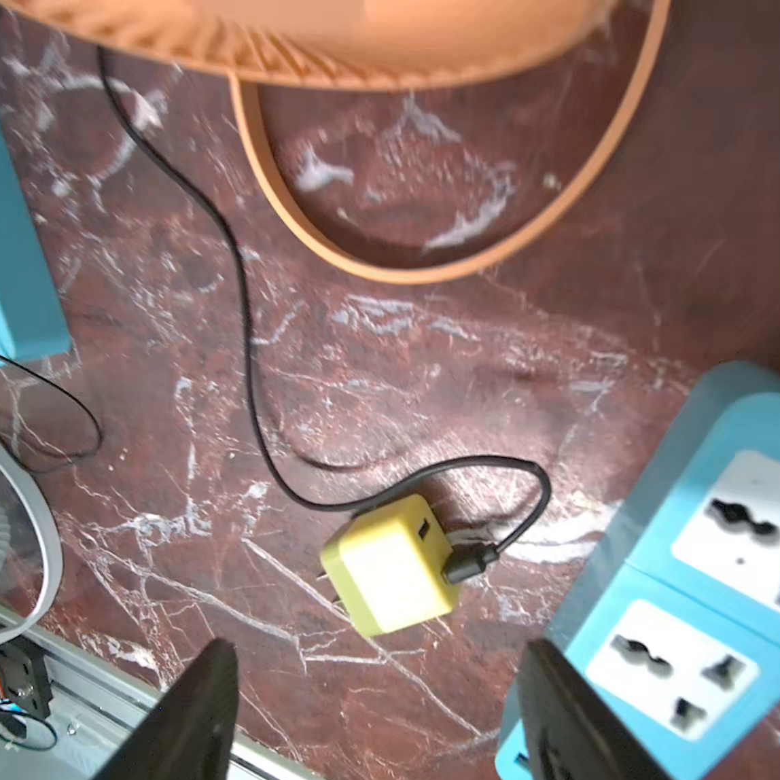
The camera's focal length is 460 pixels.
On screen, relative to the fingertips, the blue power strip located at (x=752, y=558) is higher.
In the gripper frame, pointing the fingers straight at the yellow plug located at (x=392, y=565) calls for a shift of 0.4 cm right and 4.2 cm down.
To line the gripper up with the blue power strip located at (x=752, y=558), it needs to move 9.6 cm right.
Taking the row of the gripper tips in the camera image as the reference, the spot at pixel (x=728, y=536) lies above it.
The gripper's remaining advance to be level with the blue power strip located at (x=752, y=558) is 2.7 cm.
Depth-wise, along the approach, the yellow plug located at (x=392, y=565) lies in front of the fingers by 6.8 cm.
